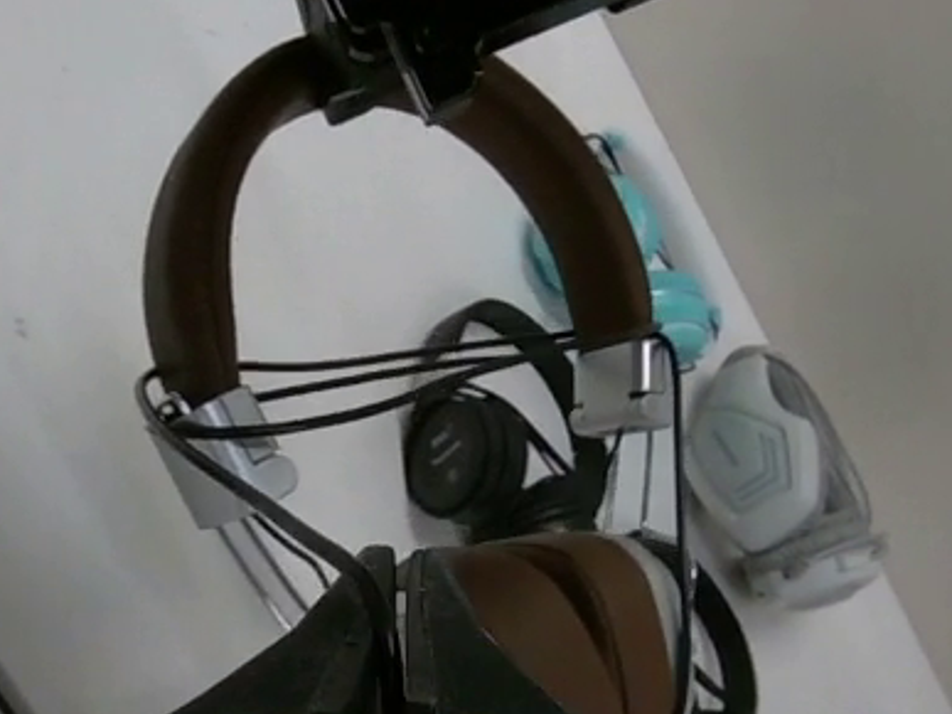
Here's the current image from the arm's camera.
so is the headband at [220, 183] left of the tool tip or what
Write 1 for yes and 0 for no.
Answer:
1
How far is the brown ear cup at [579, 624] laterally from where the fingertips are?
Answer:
Right 1.6 inches.
